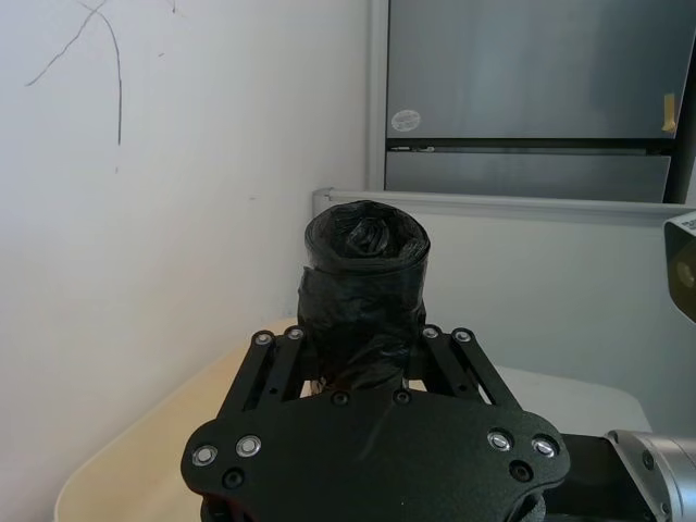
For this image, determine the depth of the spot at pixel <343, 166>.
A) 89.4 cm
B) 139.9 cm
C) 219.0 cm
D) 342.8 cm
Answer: A) 89.4 cm
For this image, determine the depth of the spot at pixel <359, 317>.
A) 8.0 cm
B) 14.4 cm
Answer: B) 14.4 cm
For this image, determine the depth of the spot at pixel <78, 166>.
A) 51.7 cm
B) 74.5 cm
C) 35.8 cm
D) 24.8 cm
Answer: C) 35.8 cm
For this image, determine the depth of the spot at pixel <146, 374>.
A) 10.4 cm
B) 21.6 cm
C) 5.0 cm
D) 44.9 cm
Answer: D) 44.9 cm
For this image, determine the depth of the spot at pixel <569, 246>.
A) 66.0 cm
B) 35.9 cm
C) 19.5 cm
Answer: A) 66.0 cm
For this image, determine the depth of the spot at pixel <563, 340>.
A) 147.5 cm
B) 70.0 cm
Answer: B) 70.0 cm
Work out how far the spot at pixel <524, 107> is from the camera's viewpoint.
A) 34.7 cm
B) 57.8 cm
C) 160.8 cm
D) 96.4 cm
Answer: D) 96.4 cm
